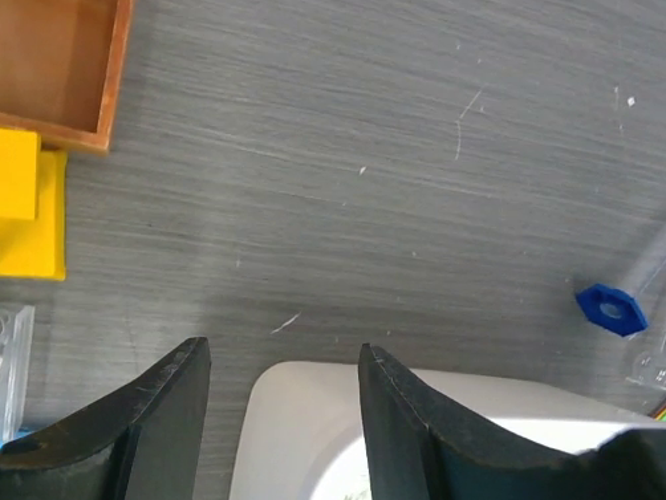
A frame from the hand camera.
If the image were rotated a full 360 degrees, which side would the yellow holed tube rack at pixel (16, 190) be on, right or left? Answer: left
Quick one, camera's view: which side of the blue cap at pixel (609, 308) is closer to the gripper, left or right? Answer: left
